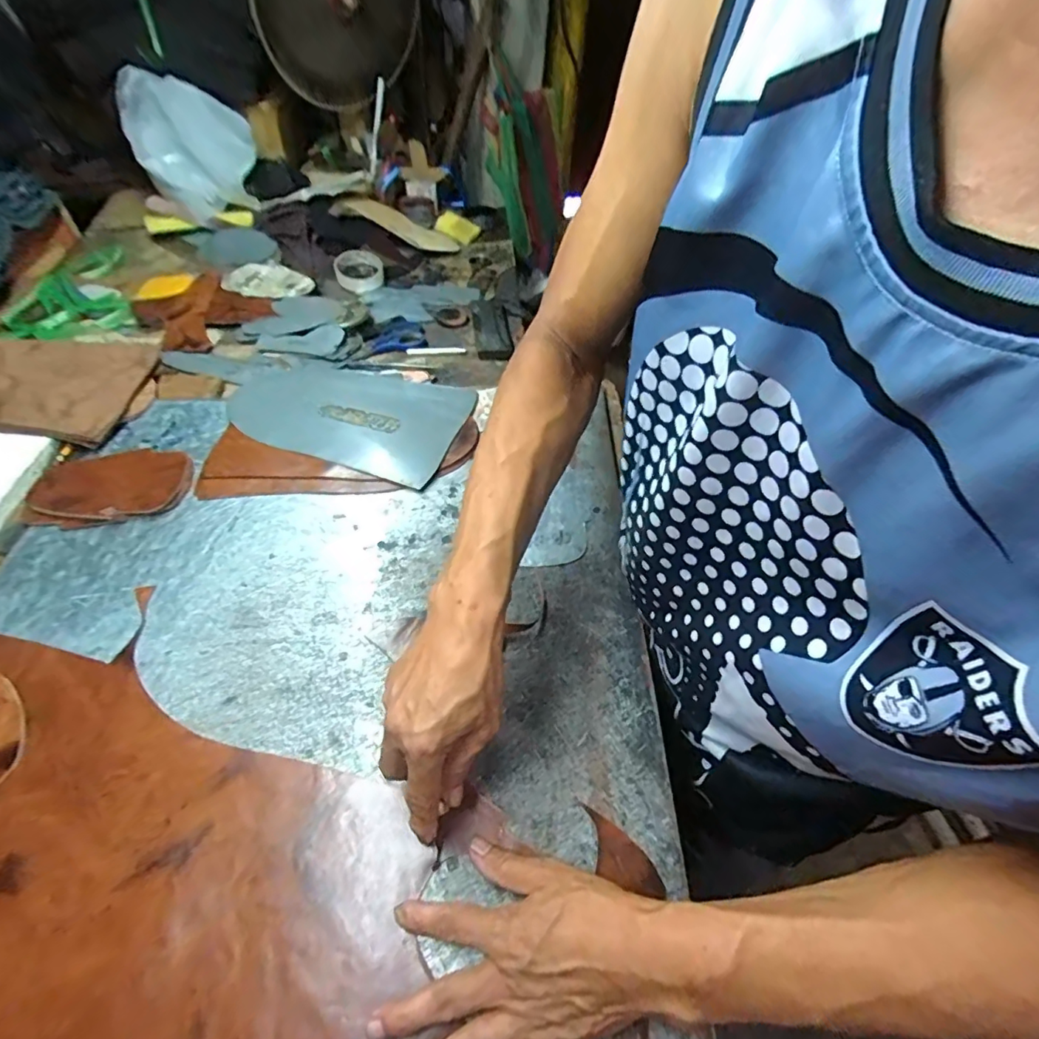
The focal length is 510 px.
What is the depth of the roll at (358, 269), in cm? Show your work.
Opposite edges: (334, 272), (384, 272)
Actual span ≈ 9.1 cm
Span in pixels = 384 − 334 = 50 px
Depth = focal length × actual span ÷ span in pixels = 510 × 9.1 ÷ 50 = 92.8 cm
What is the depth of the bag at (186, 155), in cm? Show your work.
Opposite edges: (119, 72), (258, 206)
Actual span ≈ 37.8 cm
Span in pixels = √((258 − 119)² + (206 − 72)²) = 193 px
Depth = focal length × actual span ÷ span in pixels = 510 × 37.8 ÷ 193 = 99.9 cm
